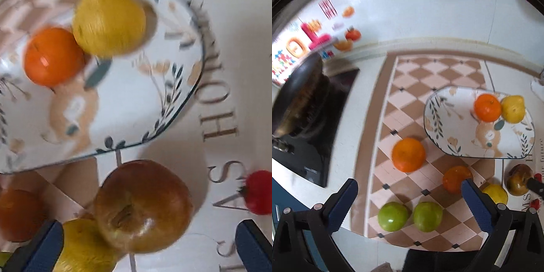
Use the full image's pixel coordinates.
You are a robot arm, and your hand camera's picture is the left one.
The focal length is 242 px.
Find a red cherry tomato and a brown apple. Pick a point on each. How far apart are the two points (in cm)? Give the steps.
Red cherry tomato: pixel (263, 191), depth ≈ 14.5 cm
Brown apple: pixel (143, 205), depth ≈ 14.1 cm
Difference in the image plane ≈ 7.9 cm
Depth difference = 14.5 - 14.1 = 0.4 cm
Straight-line distance = √(difference in the image plane² + depth difference²) = √(7.9² + 0.4²) = 7.9 cm
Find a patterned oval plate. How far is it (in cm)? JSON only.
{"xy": [173, 109], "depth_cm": 16.7}
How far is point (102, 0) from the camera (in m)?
0.151
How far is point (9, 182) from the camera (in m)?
0.256
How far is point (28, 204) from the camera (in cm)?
20.2
